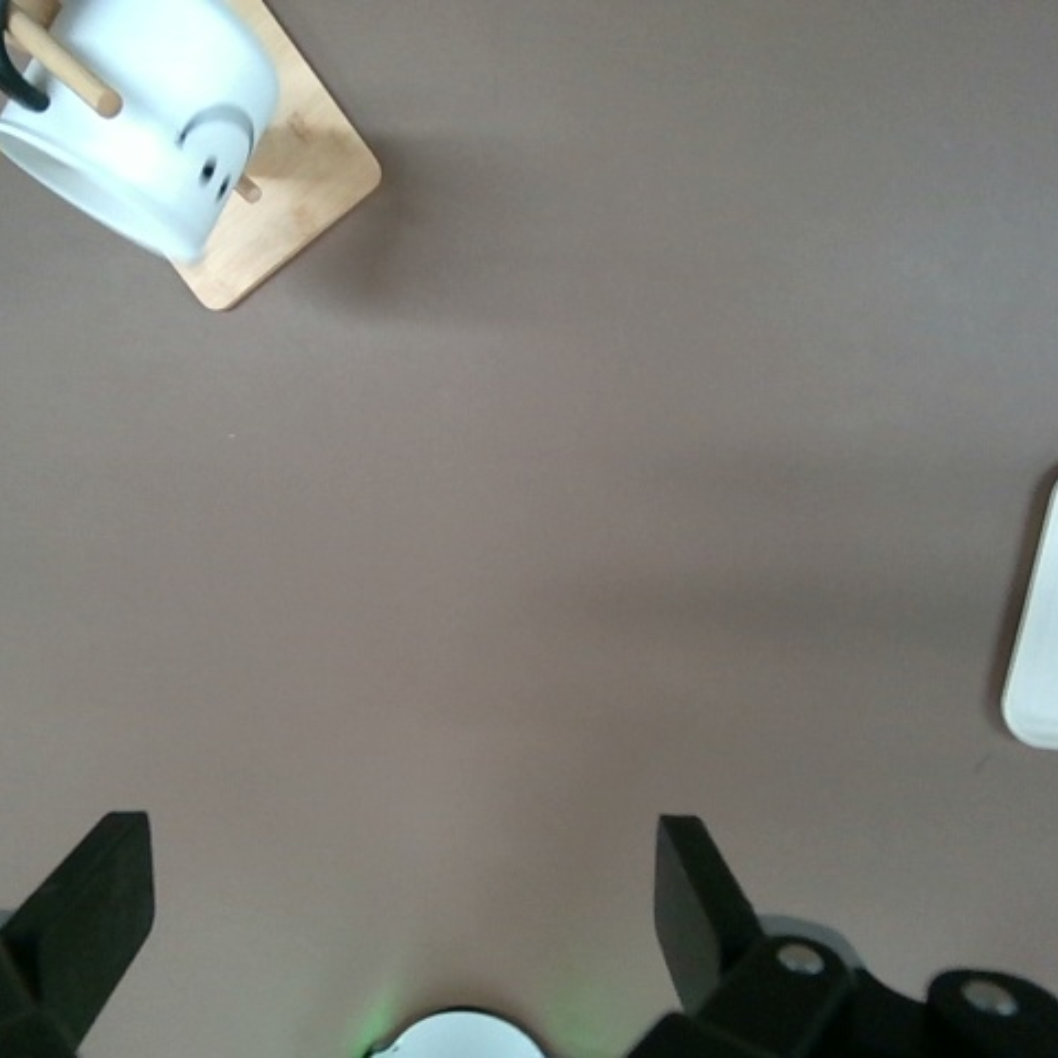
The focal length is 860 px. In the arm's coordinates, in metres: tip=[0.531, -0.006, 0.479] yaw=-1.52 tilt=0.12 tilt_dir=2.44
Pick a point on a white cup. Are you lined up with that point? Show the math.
White cup: pixel (150, 170)
Going straight down, the gripper lands at: (499, 506)
Offset right in the image ~ -0.123 m
Offset up in the image ~ 0.174 m
Image right, in the arm's axes = (cos(yaw), sin(yaw)) = (cos(-1.52), sin(-1.52)) = (0.051, -0.999)
Image up, in the arm's axes = (-sin(yaw), cos(yaw)) = (0.999, 0.051)
Move = offset right * image right + offset up * image up = -0.123 * (0.051, -0.999) + 0.174 * (0.999, 0.051) = (0.168, 0.132) m
Target = tip + move = (0.531, -0.006) + (0.168, 0.132) = (0.699, 0.126) m
Distance to move = sqrt(0.168**2 + 0.132**2) = 0.214 m
Lined up (within 0.02 m)? 0.214 >= 0.02, so no
